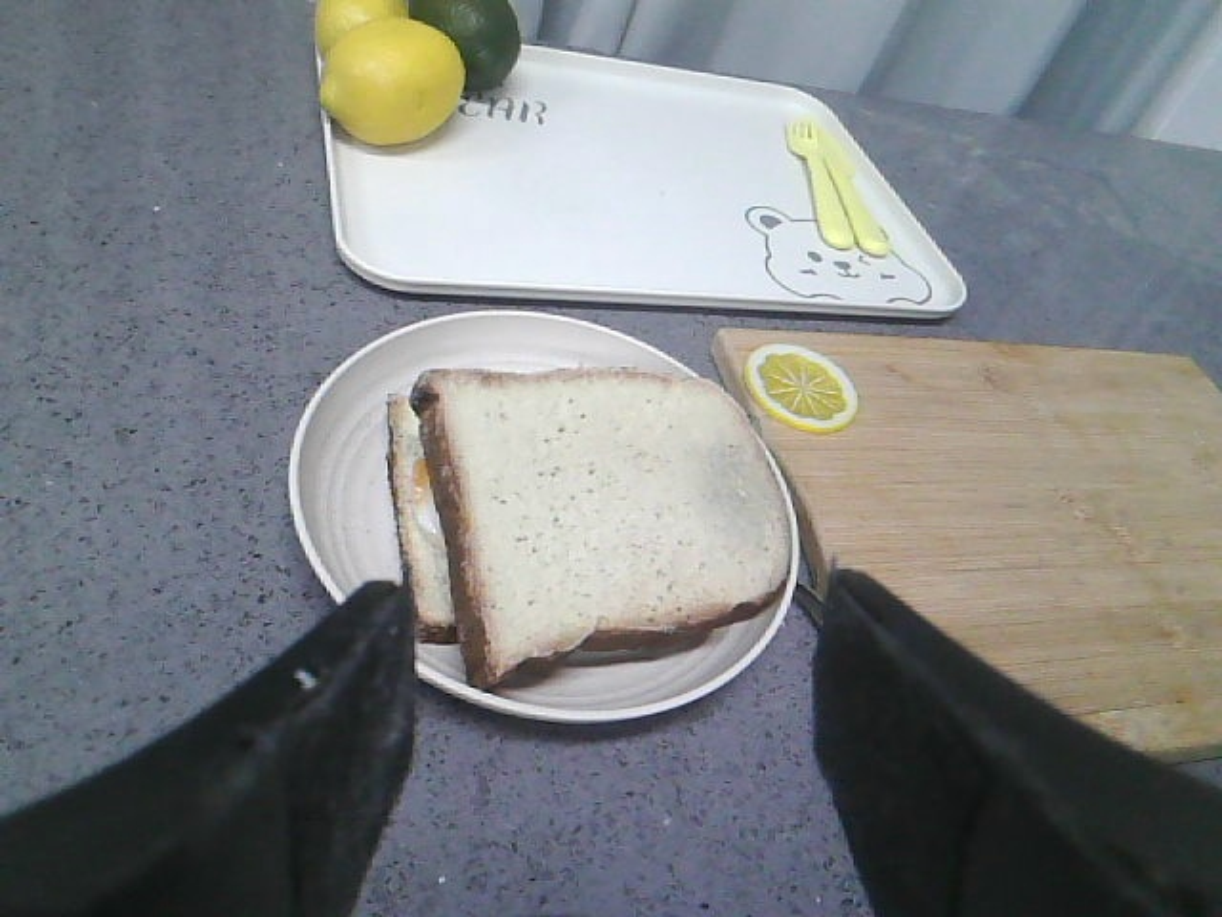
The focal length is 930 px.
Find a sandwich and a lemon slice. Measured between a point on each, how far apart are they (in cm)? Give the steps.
Sandwich: at (573, 526), depth ≈ 32.1 cm
Lemon slice: at (800, 386), depth ≈ 45.4 cm
Difference across the image ≈ 11.7 cm
Depth difference = 45.4 − 32.1 = 13.3 cm
Distance = √(difference across the image² + depth difference²) = √(11.7² + 13.3²) = 17.7 cm
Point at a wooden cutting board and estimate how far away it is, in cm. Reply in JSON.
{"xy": [991, 497], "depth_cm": 44.0}
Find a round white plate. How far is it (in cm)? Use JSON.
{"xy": [335, 476], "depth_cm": 35.5}
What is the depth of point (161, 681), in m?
0.292
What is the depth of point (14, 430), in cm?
34.0
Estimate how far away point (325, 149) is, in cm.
51.1
